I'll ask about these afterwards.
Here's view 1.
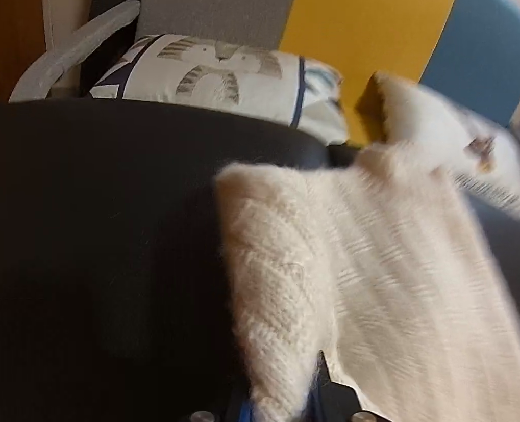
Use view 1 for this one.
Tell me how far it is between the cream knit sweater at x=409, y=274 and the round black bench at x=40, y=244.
Around 29.0 centimeters
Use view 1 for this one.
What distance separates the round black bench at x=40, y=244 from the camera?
Around 20.8 centimeters
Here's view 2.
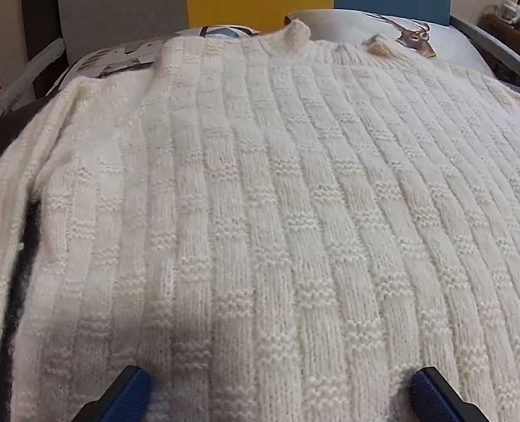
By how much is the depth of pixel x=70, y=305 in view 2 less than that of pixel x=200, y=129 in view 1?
20.8 centimeters
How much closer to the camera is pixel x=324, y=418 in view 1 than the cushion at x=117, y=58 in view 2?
54.1 centimeters
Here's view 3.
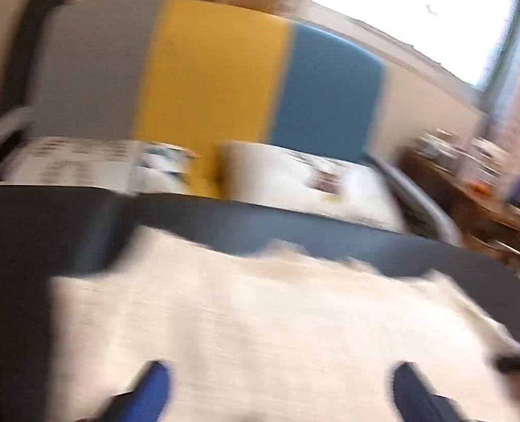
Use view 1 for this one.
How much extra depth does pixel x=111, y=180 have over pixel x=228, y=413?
Around 18.2 centimeters
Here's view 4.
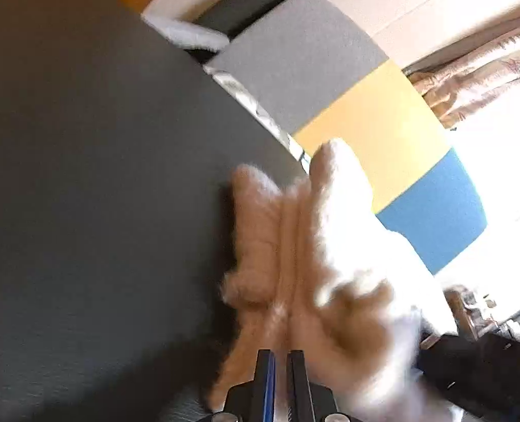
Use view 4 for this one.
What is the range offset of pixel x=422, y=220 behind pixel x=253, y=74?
Around 17.8 centimeters
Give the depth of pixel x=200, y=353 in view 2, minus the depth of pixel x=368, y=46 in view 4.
-71.4 centimeters
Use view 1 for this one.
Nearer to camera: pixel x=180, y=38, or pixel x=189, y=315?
Pixel x=189, y=315
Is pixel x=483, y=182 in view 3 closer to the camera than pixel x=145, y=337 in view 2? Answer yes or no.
No
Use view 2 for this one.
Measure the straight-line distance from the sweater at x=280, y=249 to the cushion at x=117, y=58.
Around 70.7 centimeters
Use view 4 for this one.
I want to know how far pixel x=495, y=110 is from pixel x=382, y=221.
Around 90.9 centimeters
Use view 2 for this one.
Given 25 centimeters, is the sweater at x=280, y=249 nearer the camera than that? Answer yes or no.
Yes
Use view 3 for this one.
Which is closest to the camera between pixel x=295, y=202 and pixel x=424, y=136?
Pixel x=295, y=202
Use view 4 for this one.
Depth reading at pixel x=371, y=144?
Around 95.0 centimeters
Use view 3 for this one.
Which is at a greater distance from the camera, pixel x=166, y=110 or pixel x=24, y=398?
Pixel x=166, y=110
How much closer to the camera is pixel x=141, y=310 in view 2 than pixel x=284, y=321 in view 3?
15.1 centimeters
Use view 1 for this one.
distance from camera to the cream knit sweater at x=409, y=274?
Around 21.2 centimeters
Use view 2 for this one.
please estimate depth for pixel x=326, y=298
Around 11.1 centimeters
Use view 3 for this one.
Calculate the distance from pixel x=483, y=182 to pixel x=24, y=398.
Around 164.4 centimeters
